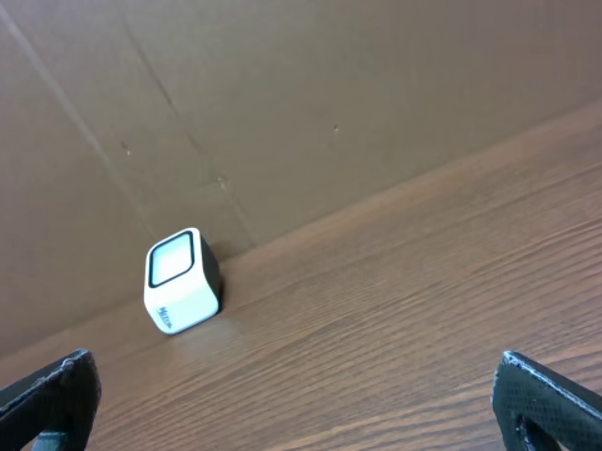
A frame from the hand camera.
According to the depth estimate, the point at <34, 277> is 725 mm from the camera.
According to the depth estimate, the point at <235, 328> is 493 mm from the camera.
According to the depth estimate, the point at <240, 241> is 683 mm from the camera.
